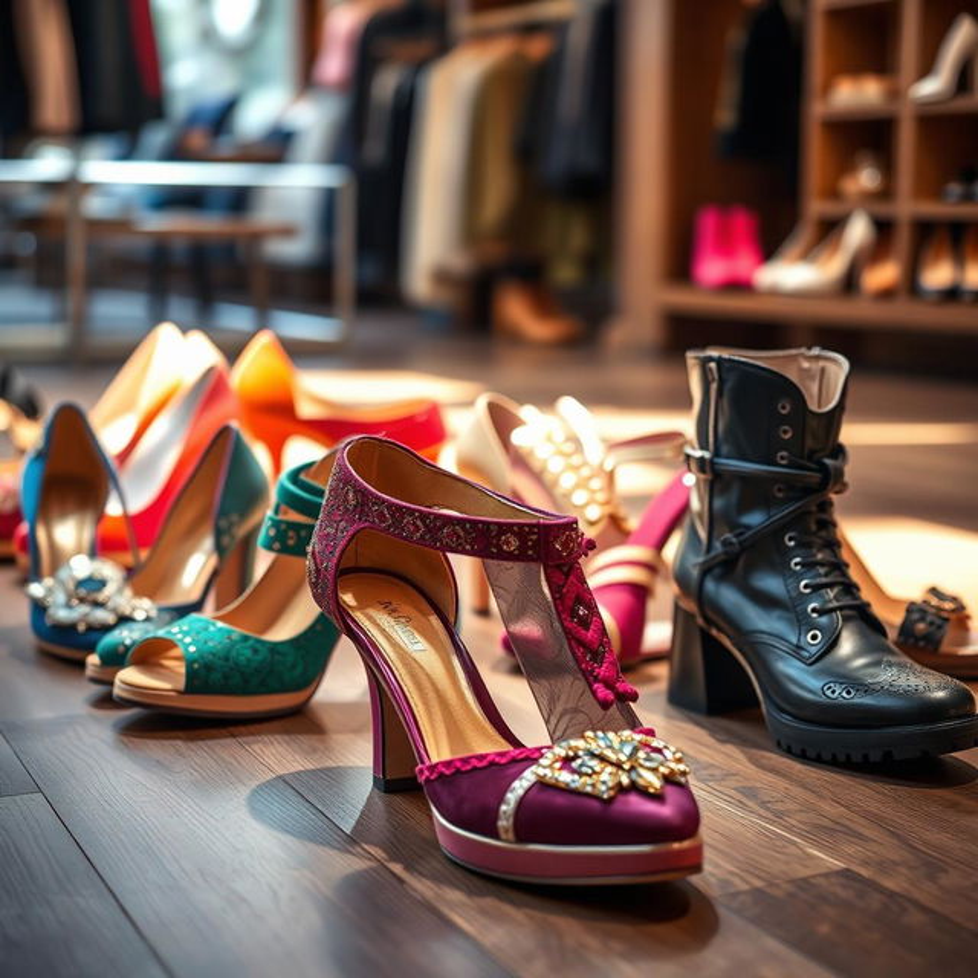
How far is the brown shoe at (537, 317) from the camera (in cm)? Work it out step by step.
Edges: (491, 303), (583, 330)
Real span parallel to the image plane ≈ 37.0 cm
Apparent span = √((583 − 491)² + (330 − 303)²) = 96 px
Focal length ≈ 1510 px
Depth = focal length × real span ÷ apparent span = 1510 × 37.0 ÷ 96 = 582.0 cm
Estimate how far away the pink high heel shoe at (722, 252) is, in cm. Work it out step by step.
Edges: (726, 205), (726, 288)
Real span parallel to the image plane ≈ 26.8 cm
Apparent span = 288 − 205 = 83 px
Depth = focal length × real span ÷ apparent span = 1510 × 26.8 ÷ 83 = 487.6 cm
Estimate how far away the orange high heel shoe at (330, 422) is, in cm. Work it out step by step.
Edges: (231, 370), (436, 459)
Real span parallel to the image plane ≈ 27.5 cm
Apparent span = √((436 − 231)² + (459 − 370)²) = 223 px
Depth = focal length × real span ÷ apparent span = 1510 × 27.5 ÷ 223 = 186.2 cm
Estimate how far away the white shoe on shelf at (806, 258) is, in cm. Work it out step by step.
Edges: (865, 210), (785, 294)
Real span parallel to the image plane ≈ 33.9 cm
Apparent span = √((865 − 785)² + (294 − 210)²) = 116 px
Depth = focal length × real span ÷ apparent span = 1510 × 33.9 ÷ 116 = 441.3 cm
